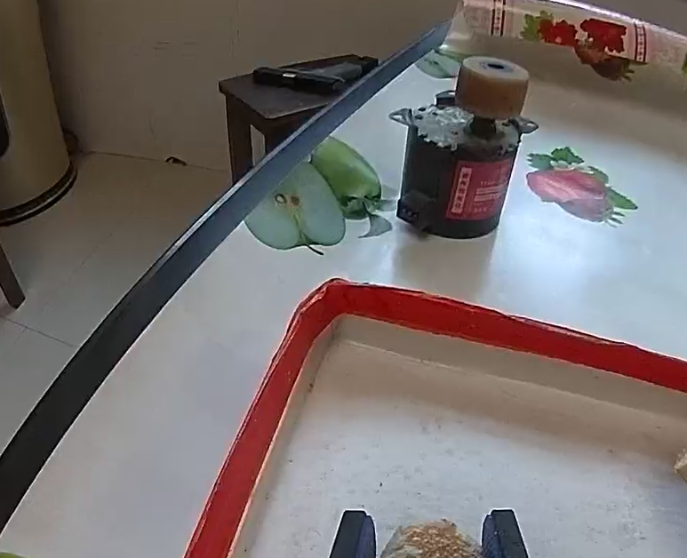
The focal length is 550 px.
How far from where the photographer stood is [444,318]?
8.23 inches

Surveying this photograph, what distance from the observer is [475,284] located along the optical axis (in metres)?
0.263

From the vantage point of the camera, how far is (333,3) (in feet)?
4.271

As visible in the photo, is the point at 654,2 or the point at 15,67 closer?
the point at 654,2

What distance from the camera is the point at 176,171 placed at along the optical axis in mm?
1798

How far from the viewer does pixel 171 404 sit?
18.8cm

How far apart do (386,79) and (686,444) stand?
0.326m

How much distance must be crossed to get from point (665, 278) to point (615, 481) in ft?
0.482

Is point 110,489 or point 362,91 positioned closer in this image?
point 110,489

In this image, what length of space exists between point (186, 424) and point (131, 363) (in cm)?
3.1

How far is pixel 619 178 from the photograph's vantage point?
0.354 m

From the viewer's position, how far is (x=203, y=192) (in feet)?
5.609

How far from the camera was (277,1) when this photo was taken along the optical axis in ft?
4.413

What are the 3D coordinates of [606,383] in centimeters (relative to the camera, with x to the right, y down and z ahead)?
(10.6, 4.0, 20.1)

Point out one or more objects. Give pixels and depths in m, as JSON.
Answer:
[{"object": "red-edged tray", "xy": [241, 461], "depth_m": 0.160}]

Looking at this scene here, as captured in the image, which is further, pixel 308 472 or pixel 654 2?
pixel 654 2

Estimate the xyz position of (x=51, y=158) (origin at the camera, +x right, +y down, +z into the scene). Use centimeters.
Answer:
(-100.0, -44.8, 165.9)
